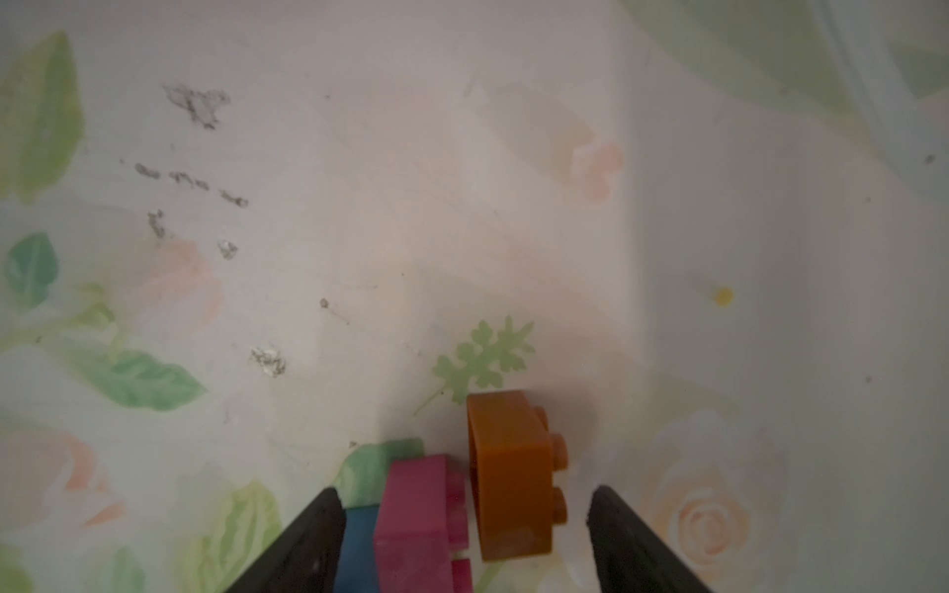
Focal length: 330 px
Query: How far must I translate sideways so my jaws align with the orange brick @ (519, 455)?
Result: Should be 1.3 cm right.
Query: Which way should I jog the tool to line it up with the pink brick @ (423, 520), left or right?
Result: Should be left.
